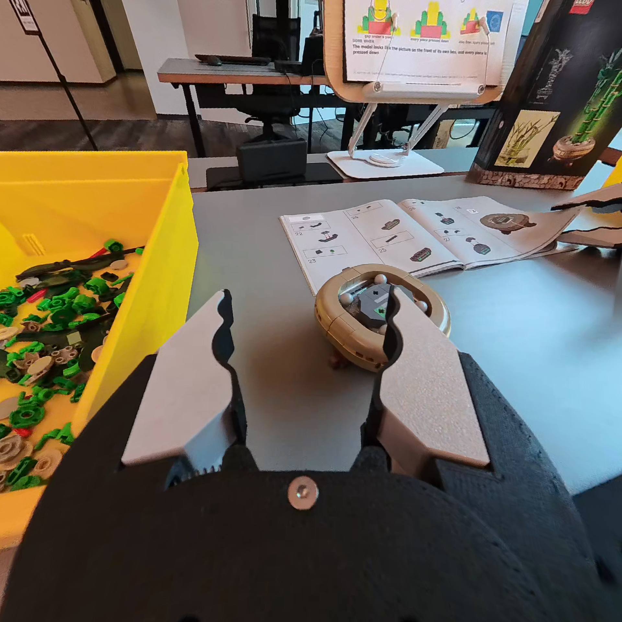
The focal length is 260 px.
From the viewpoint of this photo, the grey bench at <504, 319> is 26.5 cm away.
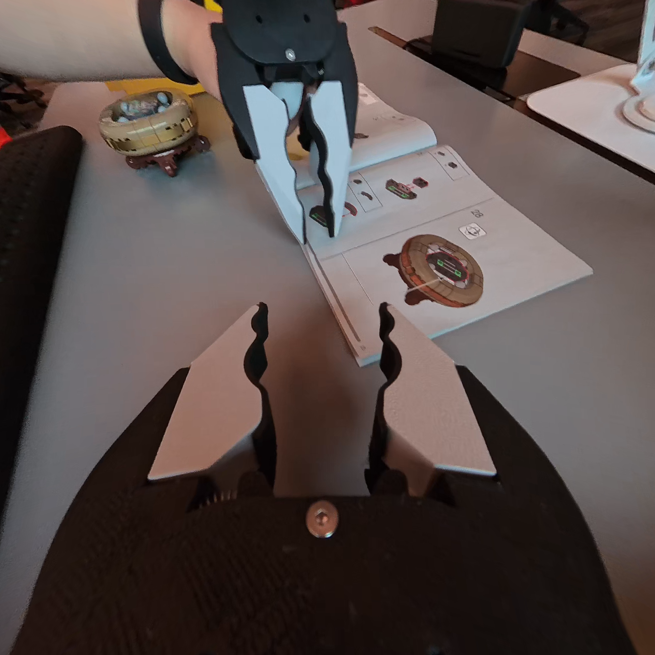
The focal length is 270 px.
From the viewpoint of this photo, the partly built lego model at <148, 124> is 26.8 cm away.
